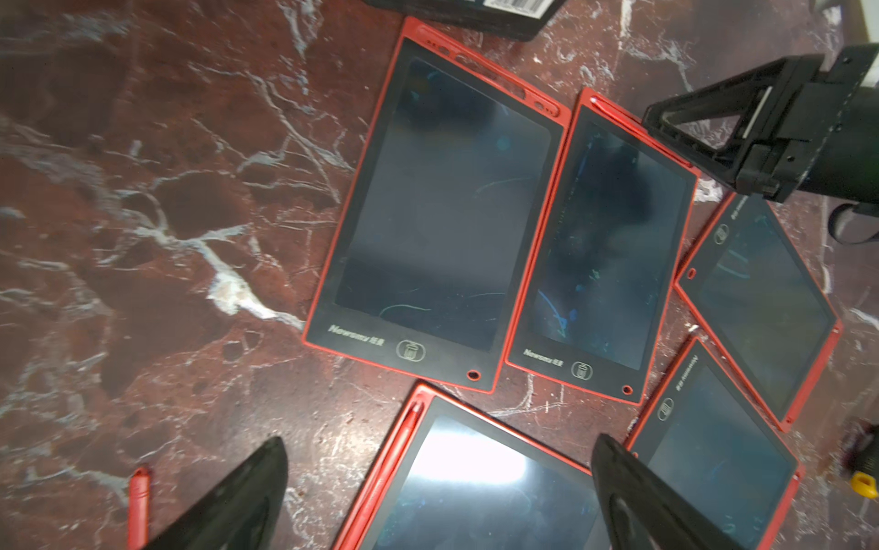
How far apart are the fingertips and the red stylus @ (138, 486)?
20.1 cm
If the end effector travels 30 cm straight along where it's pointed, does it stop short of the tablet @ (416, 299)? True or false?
false
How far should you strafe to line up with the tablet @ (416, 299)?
1.5 cm to the left
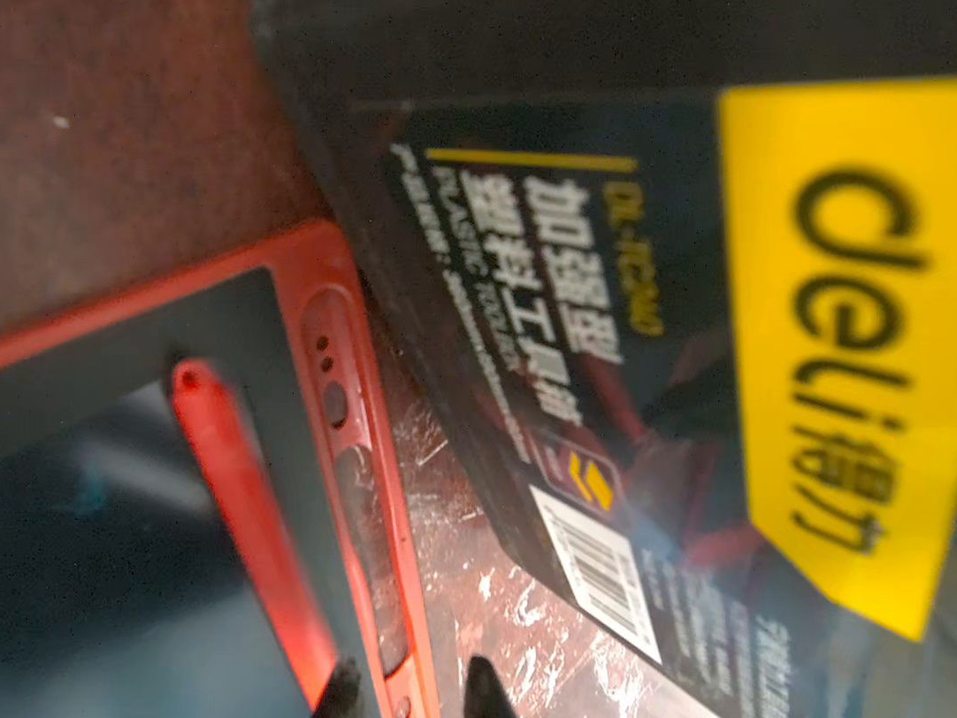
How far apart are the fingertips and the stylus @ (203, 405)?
5.3 cm
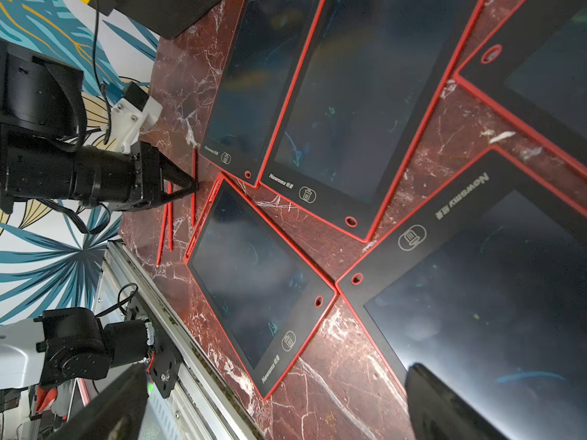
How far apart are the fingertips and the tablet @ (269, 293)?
18.5 cm
